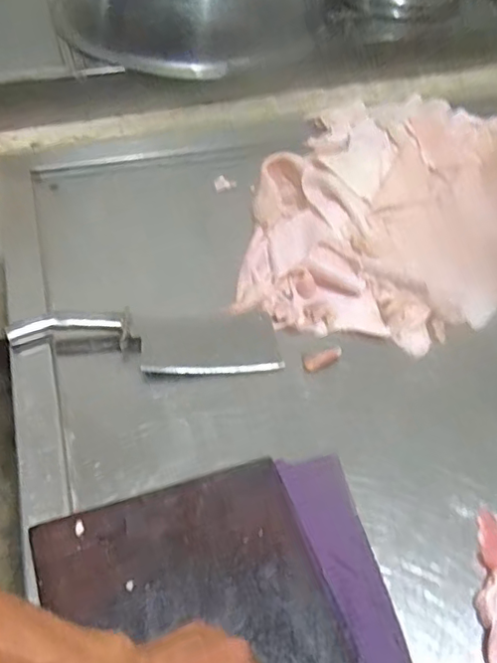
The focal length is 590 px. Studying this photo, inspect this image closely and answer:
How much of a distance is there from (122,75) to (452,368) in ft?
2.97

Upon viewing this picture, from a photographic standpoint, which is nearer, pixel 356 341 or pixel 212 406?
pixel 212 406

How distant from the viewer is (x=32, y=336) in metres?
0.72

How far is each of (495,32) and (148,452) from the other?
1376 millimetres

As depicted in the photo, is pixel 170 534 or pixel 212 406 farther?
pixel 212 406

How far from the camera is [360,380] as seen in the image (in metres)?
0.75

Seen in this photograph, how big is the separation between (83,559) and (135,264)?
58.2 centimetres

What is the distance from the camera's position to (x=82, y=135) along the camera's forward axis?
1.27 metres

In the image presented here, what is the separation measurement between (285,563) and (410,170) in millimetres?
601

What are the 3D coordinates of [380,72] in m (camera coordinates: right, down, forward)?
(0.318, -0.629, 1.455)

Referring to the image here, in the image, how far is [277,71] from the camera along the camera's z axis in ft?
4.47

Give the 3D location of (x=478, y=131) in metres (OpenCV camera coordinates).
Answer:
(0.362, -0.315, 0.951)

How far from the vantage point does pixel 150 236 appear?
101.0 centimetres

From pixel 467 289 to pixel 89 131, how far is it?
864 mm

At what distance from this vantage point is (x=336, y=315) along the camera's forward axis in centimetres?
80.0

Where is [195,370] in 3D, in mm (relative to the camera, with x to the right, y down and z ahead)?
(-67, 48, 733)

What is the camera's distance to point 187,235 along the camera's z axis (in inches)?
39.98

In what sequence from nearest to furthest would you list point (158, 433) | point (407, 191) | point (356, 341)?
1. point (158, 433)
2. point (356, 341)
3. point (407, 191)

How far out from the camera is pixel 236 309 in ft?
2.57

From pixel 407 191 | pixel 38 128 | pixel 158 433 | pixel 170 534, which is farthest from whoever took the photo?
pixel 38 128

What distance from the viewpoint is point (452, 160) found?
92.8 centimetres

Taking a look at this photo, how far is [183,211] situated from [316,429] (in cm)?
47.6

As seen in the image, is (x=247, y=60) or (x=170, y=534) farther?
(x=247, y=60)
